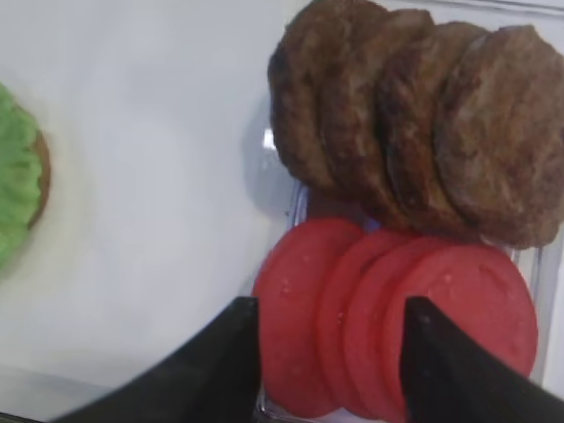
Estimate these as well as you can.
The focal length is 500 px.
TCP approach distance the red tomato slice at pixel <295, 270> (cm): 7.4
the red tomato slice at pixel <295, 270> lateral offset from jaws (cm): left by 1.3
